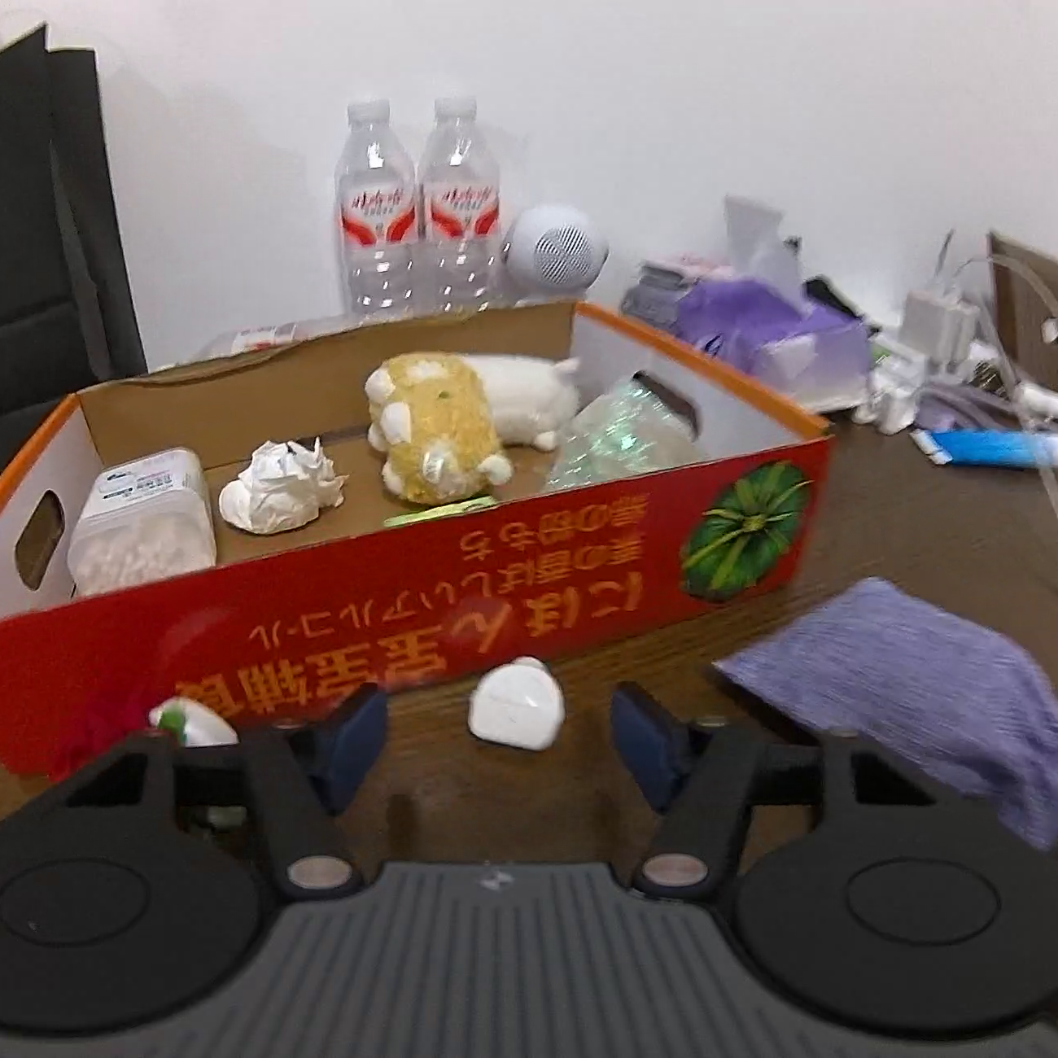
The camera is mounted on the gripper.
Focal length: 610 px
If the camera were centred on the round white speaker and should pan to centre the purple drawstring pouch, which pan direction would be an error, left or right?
Left
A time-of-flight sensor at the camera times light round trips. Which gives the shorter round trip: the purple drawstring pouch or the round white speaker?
The purple drawstring pouch
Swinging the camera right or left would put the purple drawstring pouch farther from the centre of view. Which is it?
Left
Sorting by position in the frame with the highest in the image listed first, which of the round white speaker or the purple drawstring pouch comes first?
The round white speaker
